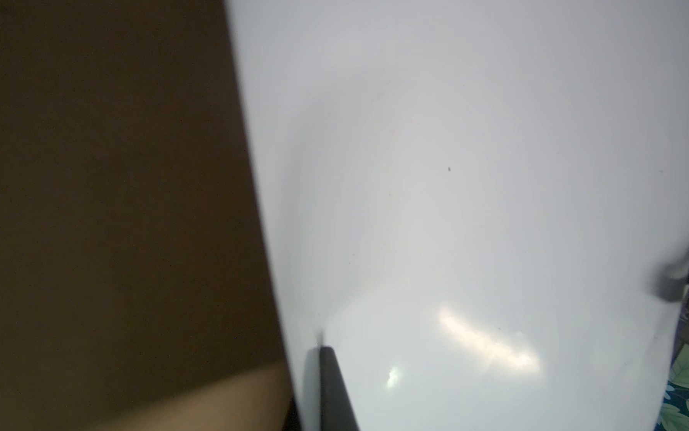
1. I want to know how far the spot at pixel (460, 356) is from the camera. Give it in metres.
0.123 metres
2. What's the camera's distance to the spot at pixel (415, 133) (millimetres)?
95 millimetres
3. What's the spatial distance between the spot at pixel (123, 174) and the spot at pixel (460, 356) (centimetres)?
14.6 centimetres
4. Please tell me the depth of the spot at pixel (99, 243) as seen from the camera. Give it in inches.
2.6 inches
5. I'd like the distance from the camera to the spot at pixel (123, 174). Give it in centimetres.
6.6 centimetres
